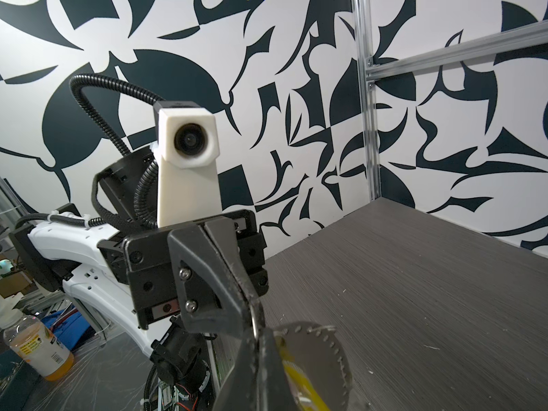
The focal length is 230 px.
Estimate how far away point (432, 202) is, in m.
0.710
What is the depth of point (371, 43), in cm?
69.9
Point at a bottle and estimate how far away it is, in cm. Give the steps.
Pixel: (29, 338)
Edge pixels: (4, 314), (66, 373)
Apparent size = √((66 − 4)² + (373 − 314)²) = 86 px
Real size ≈ 20.1 cm
Depth = focal length × real size / apparent size = 230 × 20.1 / 86 = 53.8 cm
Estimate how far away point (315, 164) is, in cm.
79.9
